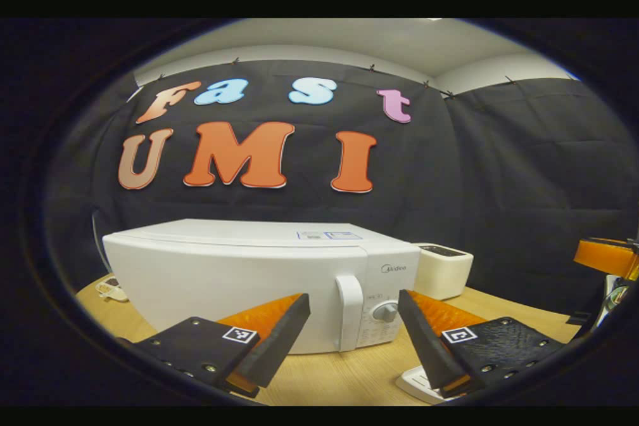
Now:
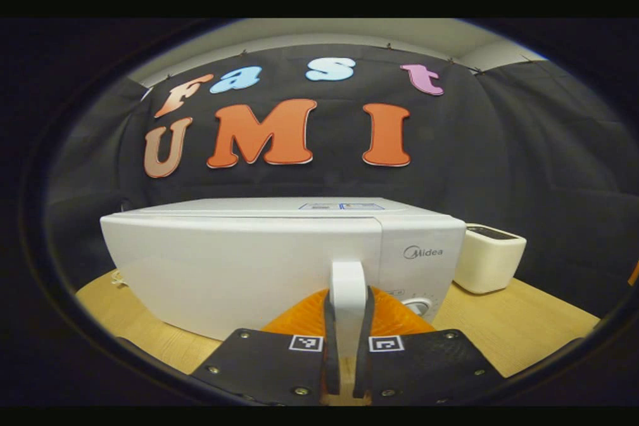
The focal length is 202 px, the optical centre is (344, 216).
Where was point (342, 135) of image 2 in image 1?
[315, 162]
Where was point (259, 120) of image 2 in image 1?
[239, 140]
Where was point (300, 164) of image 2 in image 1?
[274, 188]
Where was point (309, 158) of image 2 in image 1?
[282, 183]
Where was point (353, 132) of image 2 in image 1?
[324, 158]
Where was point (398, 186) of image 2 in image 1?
[360, 210]
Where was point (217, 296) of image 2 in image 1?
hidden
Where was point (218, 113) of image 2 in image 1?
[199, 128]
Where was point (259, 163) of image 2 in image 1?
[235, 184]
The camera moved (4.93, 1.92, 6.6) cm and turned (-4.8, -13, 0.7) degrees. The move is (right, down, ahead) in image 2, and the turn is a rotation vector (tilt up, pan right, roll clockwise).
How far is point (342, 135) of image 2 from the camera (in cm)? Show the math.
Match in image 1: (315, 162)
Lens distortion: too large to triangulate
Depth: about 56.7 cm
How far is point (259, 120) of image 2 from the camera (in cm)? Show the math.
Match in image 1: (239, 140)
Lens distortion: too large to triangulate
Depth: about 57.2 cm
